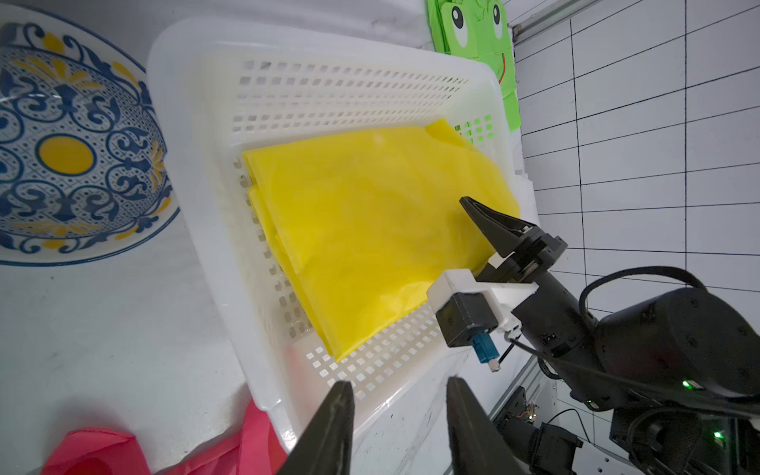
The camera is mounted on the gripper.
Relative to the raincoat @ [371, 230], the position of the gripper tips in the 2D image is lower.
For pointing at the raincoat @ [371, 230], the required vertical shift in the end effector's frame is down.
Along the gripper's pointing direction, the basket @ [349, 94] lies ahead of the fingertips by 212 mm.
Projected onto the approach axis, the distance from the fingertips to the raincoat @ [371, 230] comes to 170 mm.
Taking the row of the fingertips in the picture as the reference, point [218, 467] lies below it.
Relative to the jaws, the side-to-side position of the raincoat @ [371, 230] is 18 mm left.
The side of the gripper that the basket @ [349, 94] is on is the left.
